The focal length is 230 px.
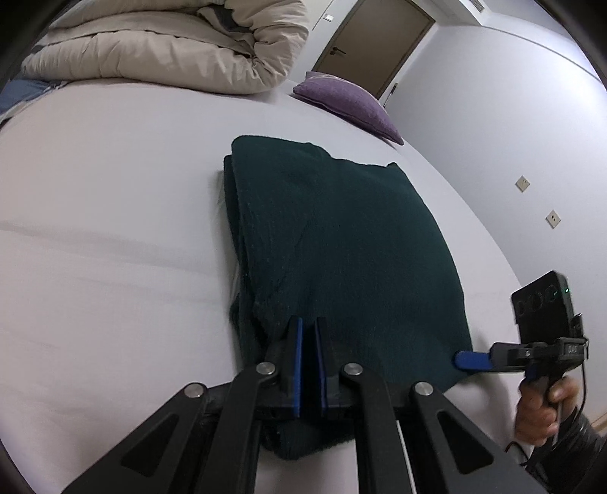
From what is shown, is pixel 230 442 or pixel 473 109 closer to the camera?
pixel 230 442

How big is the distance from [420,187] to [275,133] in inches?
15.91

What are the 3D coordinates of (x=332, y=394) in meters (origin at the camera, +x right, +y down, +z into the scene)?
(0.010, 0.045, 0.070)

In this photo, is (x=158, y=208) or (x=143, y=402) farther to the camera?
(x=158, y=208)

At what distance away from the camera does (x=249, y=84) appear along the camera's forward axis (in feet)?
1.240

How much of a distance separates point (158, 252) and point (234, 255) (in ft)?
0.177

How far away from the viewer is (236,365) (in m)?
0.113

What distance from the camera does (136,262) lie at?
0.118 m

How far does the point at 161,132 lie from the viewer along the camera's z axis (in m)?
0.212

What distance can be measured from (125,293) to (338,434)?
0.465 feet

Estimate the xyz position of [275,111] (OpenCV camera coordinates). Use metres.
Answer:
(-0.061, -0.325, 0.423)

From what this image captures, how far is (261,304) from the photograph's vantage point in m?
0.122

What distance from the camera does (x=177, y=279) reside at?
12.6 cm

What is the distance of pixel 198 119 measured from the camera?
10.51 inches

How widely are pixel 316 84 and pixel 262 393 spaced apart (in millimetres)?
838

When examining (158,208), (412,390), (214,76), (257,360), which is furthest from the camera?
(214,76)

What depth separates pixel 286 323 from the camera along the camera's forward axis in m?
0.121

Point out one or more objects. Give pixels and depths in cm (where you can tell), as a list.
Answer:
- dark green garment (340,243): 16.9 cm
- purple cushion (348,103): 63.0 cm
- rolled beige duvet (172,48)
- white bed sheet (114,235): 11.8 cm
